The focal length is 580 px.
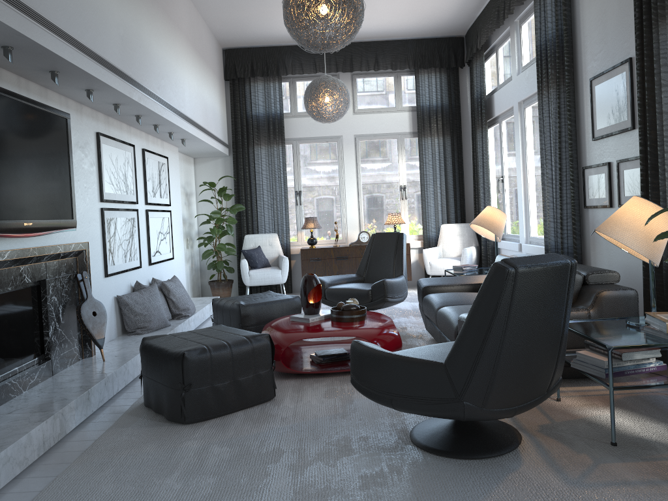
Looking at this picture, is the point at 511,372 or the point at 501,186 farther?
the point at 501,186

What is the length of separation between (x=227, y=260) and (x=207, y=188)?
40.0 inches

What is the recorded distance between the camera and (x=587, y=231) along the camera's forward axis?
4543 millimetres

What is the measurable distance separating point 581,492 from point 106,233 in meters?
3.60

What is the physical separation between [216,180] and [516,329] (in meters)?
6.24

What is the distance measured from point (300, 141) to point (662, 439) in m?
6.05

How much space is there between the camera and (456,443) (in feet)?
7.81

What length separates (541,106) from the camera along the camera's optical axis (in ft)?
16.6

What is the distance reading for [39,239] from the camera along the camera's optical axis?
339 cm

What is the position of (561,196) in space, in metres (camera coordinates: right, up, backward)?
(1.86, 0.25, -4.71)

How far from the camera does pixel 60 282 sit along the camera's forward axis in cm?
355

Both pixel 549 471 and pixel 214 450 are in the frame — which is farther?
pixel 214 450

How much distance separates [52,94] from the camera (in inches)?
144

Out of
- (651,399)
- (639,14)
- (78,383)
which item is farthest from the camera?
(639,14)

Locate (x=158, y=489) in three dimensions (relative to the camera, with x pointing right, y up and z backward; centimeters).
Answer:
(-67, -100, -220)

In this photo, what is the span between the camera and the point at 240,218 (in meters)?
7.73

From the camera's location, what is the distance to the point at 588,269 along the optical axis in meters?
3.39

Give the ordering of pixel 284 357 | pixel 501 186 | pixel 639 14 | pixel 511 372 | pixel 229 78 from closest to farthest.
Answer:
pixel 511 372
pixel 639 14
pixel 284 357
pixel 501 186
pixel 229 78

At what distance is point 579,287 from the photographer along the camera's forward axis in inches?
129

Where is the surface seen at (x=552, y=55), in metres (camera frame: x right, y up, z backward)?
(1.81, 1.43, -4.79)

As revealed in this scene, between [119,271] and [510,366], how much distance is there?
3406 millimetres

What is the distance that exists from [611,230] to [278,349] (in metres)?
1.98

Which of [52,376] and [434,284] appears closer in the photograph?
[52,376]
